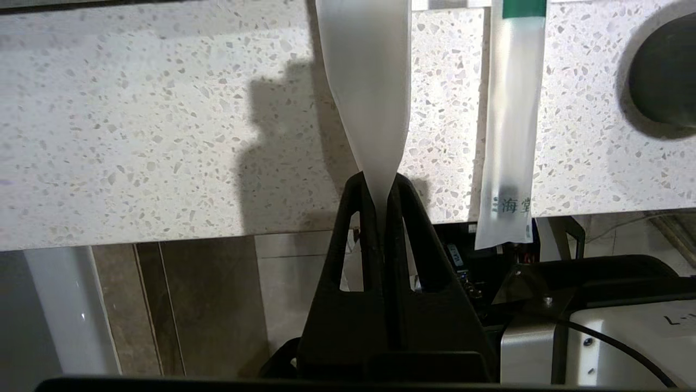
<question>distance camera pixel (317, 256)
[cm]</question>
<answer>Approx. 120.8 cm</answer>
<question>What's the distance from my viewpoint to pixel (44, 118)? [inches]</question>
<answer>Approx. 8.3 in</answer>
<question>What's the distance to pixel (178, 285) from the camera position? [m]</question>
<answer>Approx. 0.648 m</answer>
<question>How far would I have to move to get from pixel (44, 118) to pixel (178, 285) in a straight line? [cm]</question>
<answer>Approx. 50.1 cm</answer>
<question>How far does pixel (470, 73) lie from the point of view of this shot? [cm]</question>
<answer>Approx. 20.9 cm</answer>
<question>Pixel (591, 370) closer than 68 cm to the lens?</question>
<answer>Yep</answer>
